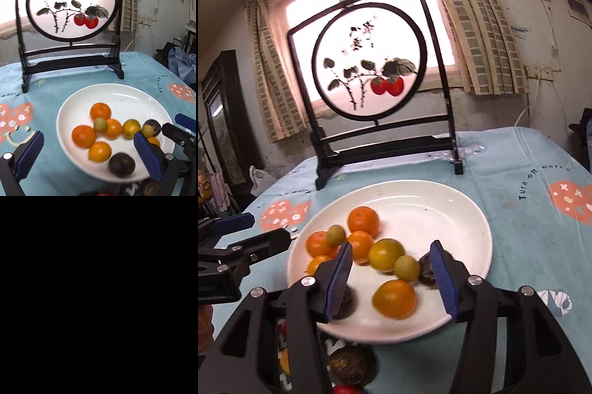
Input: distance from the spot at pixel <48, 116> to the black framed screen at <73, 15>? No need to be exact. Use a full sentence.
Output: The distance from the spot at pixel <48, 116> to the black framed screen at <73, 15> is 31 centimeters.
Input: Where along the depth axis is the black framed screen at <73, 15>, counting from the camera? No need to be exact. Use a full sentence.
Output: The black framed screen at <73, 15> has a depth from the camera of 30 centimeters.
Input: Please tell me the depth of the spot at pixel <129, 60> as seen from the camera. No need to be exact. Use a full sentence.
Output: Measured from the camera, the spot at pixel <129, 60> is 55 centimeters away.
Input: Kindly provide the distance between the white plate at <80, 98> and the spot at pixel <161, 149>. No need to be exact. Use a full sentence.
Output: The actual distance between the white plate at <80, 98> and the spot at pixel <161, 149> is close to 22 centimeters.
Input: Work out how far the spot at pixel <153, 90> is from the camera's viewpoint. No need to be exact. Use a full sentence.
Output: The depth of the spot at pixel <153, 90> is 36 centimeters.
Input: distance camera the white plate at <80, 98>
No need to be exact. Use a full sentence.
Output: The white plate at <80, 98> appears at a camera distance of 29 centimeters.
